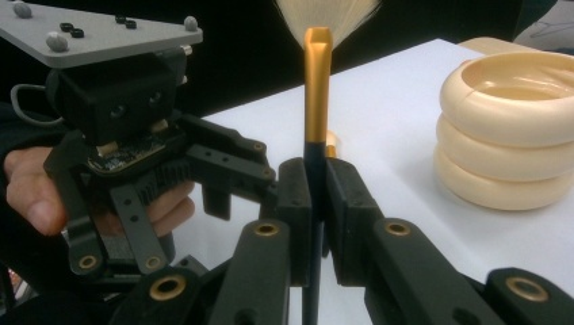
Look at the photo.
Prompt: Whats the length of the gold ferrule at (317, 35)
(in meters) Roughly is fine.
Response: 0.03

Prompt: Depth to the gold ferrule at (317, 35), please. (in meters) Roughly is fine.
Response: 0.08

